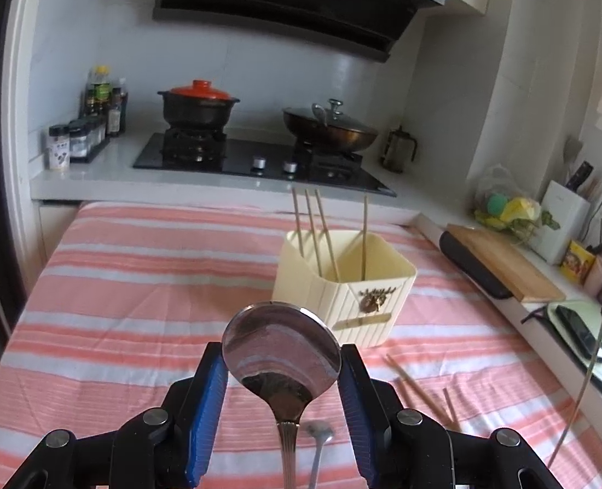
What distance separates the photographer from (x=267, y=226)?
0.745m

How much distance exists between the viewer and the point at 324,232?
489 millimetres

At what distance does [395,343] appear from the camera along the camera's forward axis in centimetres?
48.9

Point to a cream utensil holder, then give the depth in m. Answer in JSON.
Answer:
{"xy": [371, 296], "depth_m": 0.407}

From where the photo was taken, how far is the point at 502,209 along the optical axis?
93.2cm

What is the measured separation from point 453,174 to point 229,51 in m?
0.925

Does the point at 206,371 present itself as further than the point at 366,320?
No

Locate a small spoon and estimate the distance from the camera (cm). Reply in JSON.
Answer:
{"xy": [311, 479], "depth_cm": 27.5}

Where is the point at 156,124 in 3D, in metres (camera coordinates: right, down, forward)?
(-0.539, -0.464, 1.142)

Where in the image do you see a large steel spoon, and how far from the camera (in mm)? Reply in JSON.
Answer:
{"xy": [282, 343], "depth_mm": 125}

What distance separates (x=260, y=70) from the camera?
1.160 metres

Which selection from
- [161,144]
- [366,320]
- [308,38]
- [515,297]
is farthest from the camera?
[308,38]

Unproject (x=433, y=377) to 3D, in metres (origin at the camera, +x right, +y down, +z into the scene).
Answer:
(0.197, 0.190, 0.441)

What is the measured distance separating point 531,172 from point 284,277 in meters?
1.007

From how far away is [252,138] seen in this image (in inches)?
50.19

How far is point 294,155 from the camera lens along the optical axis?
45.23 inches

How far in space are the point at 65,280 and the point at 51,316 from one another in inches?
3.26

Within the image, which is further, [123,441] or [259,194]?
[259,194]

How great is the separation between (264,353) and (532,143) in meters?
1.230

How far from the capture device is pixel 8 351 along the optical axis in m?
0.285
